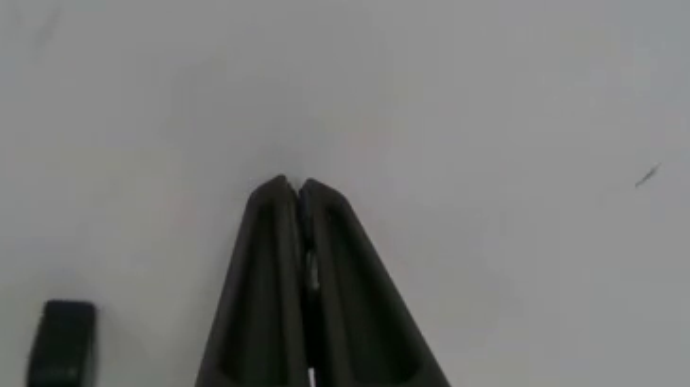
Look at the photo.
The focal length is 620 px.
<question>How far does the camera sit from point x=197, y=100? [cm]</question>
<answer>Looks like 11.6 centimetres.</answer>
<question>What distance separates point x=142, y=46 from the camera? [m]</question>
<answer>That's 0.111 metres.</answer>
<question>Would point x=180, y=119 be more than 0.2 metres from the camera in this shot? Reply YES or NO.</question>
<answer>NO</answer>
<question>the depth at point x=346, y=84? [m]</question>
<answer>Roughly 0.122 metres from the viewpoint.</answer>
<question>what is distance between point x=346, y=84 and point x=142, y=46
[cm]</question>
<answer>It's about 3.9 centimetres.</answer>
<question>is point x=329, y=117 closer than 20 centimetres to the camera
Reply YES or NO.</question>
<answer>YES</answer>
